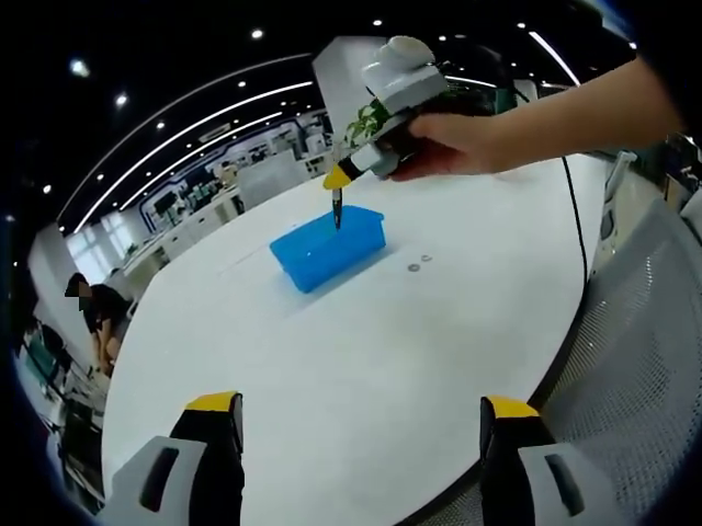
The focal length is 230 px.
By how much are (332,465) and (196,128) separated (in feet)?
18.482

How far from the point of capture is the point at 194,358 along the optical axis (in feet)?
0.928

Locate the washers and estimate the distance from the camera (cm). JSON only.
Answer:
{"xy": [414, 267], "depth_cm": 31.7}

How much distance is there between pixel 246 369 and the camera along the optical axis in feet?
0.810

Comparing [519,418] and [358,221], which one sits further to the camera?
[358,221]

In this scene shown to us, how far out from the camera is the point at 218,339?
305 millimetres

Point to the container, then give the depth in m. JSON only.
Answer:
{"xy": [317, 253], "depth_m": 0.311}

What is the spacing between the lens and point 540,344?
17.2 cm

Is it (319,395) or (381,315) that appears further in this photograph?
(381,315)

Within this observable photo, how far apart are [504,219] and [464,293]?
0.214 meters

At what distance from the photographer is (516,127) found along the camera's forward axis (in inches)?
4.95

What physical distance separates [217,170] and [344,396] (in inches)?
209.83

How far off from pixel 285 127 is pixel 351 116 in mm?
2208

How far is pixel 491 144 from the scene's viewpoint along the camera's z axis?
14.5cm

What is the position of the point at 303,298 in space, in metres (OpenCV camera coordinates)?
(-0.085, 0.022, 0.328)

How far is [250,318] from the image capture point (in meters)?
0.324

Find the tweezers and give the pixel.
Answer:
(337, 207)

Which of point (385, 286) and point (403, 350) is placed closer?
point (403, 350)

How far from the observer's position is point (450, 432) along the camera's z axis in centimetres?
14.6

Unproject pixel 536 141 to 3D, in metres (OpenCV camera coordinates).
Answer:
(0.146, -0.119, 0.123)
